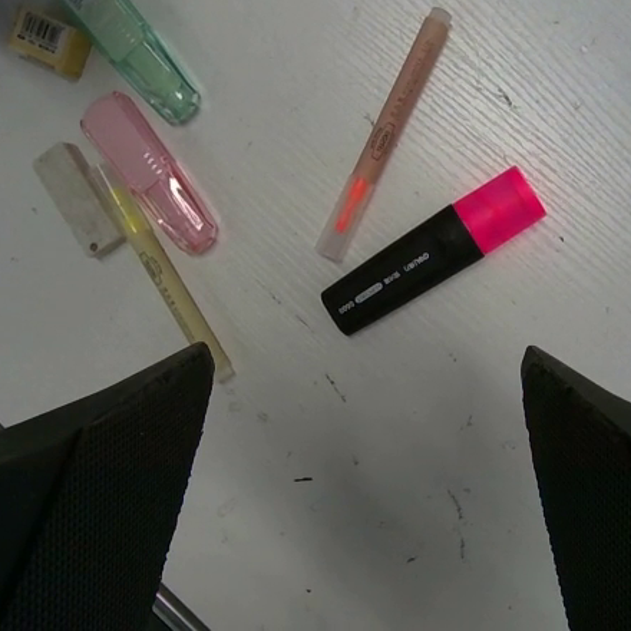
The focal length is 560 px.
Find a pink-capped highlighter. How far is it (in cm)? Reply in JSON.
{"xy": [116, 125], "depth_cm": 26.2}
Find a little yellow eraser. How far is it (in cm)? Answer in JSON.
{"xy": [42, 39], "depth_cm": 26.1}
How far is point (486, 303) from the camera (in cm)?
25.8
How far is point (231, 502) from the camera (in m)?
0.28
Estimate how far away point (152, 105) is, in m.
0.27
